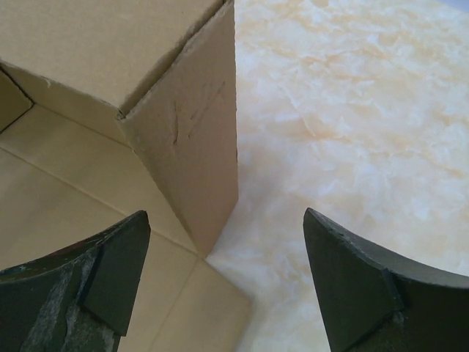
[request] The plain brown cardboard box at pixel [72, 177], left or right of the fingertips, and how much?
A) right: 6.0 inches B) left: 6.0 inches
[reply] B
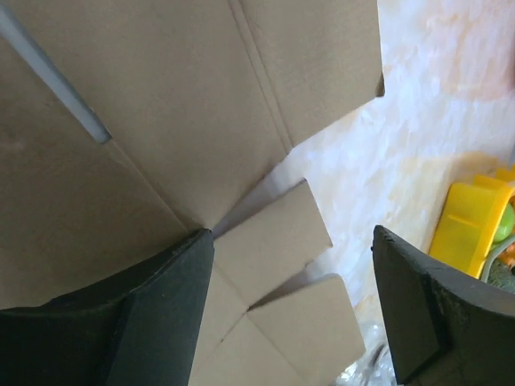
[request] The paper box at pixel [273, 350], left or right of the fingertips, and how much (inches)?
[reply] Left: 0.4 inches
